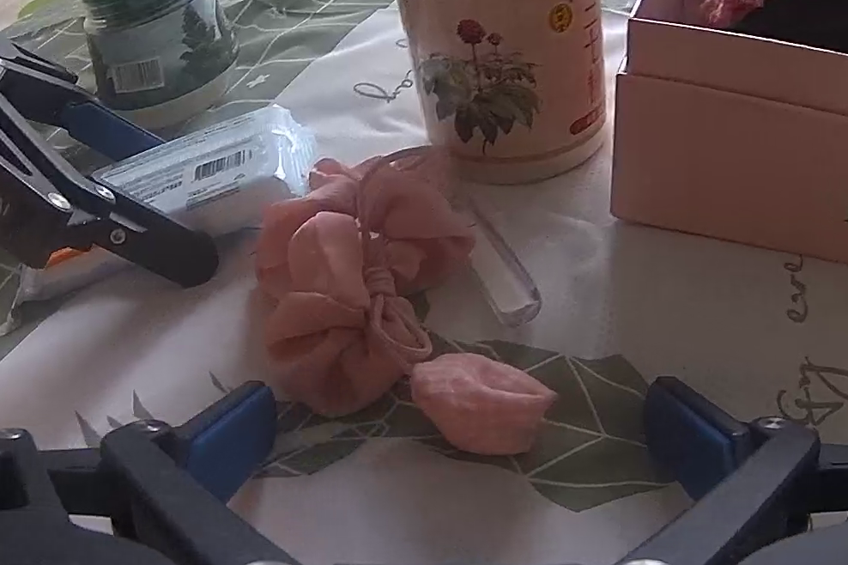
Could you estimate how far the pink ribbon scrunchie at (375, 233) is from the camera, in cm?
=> 17.6
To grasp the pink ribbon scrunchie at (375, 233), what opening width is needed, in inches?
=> 2.0
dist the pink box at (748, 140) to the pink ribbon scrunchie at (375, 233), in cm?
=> 10.8
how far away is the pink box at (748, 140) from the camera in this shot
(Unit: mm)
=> 167
